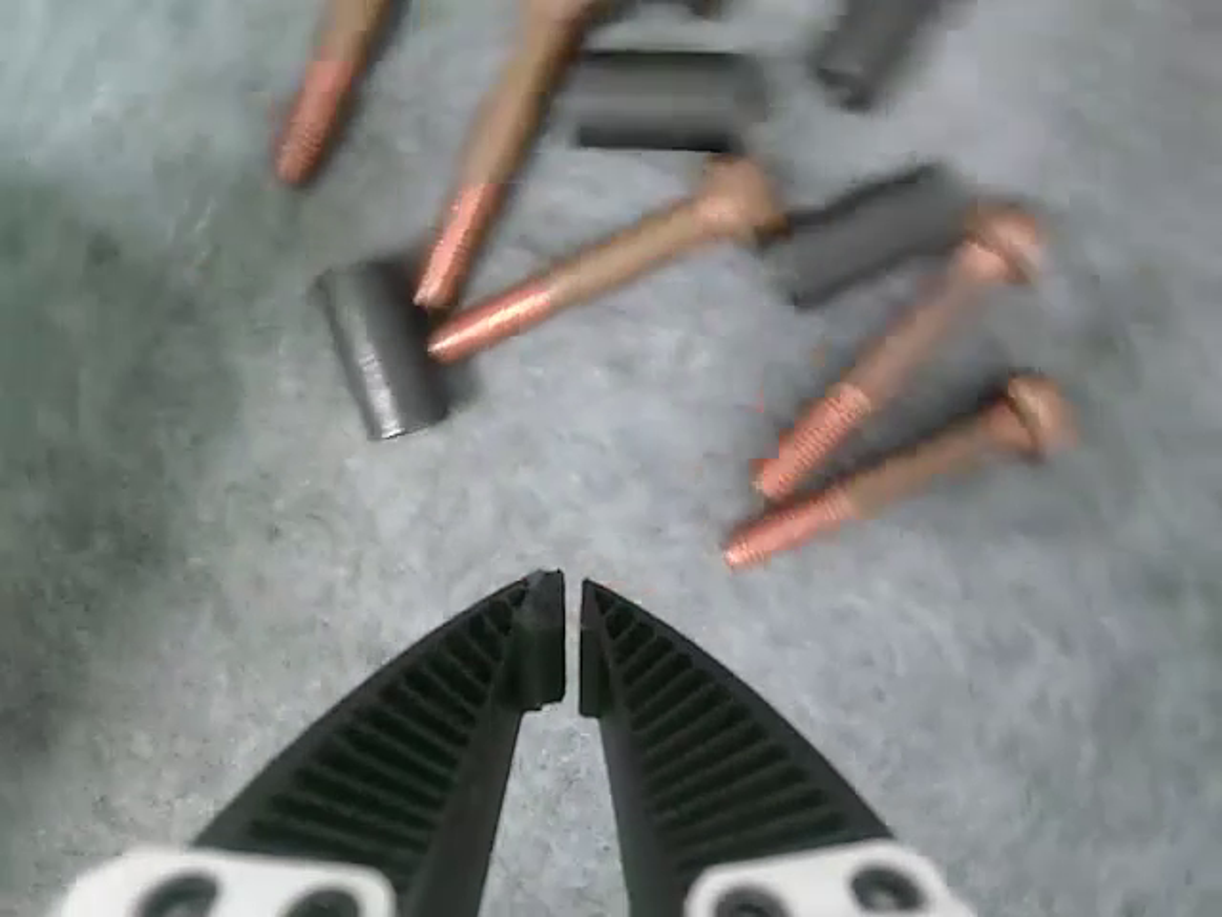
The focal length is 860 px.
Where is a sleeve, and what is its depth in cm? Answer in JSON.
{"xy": [380, 350], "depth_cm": 17.1}
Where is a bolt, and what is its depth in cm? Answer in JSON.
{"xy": [594, 270], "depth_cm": 17.3}
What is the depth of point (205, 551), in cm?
19.4
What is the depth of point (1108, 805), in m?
0.21
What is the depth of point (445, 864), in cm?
8.1
